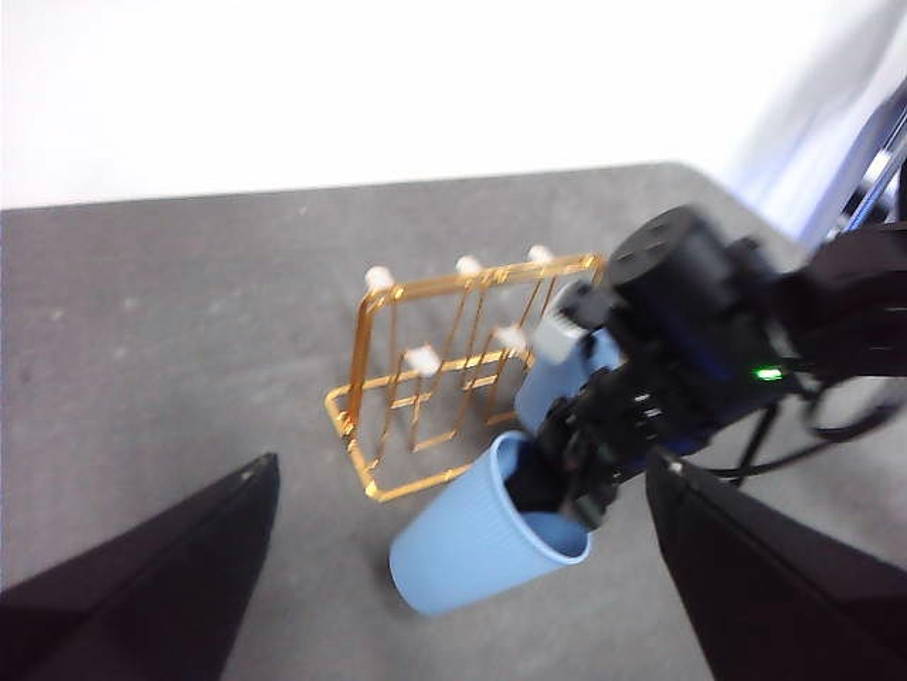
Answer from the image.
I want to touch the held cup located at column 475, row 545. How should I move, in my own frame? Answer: 0.7cm to the right, 16.7cm down, 18.9cm forward
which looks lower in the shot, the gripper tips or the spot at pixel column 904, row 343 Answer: the gripper tips
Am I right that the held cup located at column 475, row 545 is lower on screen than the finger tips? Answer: yes
